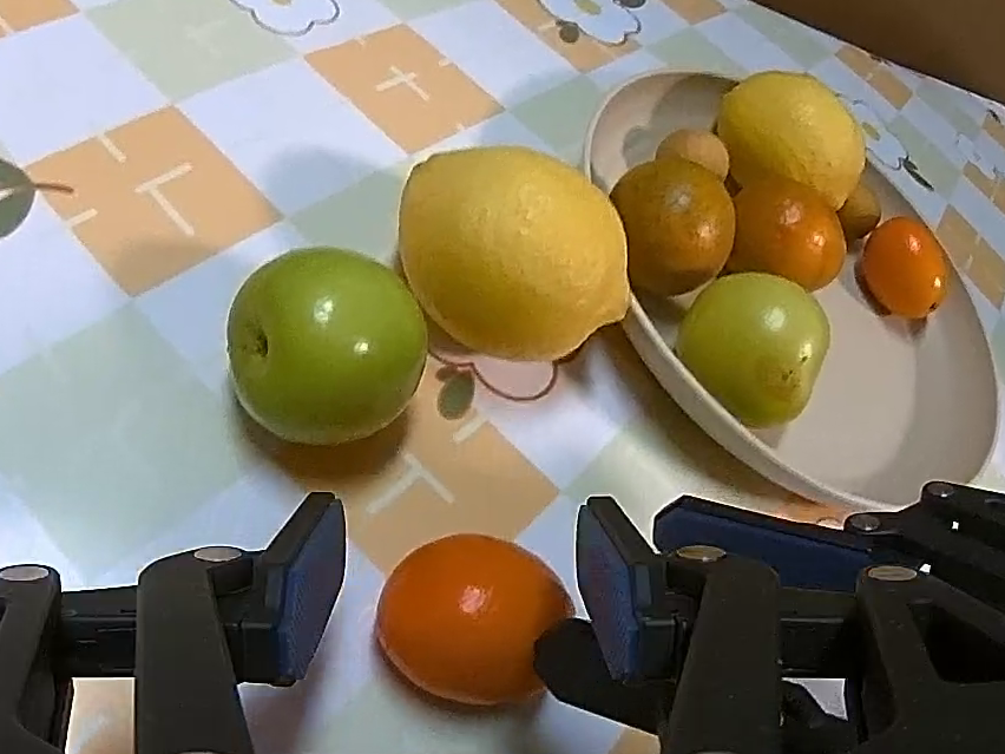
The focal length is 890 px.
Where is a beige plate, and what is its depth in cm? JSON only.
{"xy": [905, 406], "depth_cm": 31.1}
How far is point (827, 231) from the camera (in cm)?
28.4
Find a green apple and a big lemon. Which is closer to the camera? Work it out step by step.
Green apple: at (329, 336), depth ≈ 18.6 cm
Big lemon: at (512, 247), depth ≈ 21.4 cm
Depths: 18.6 < 21.4
Closer: green apple
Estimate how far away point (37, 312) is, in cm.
20.4
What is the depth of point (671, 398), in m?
0.270
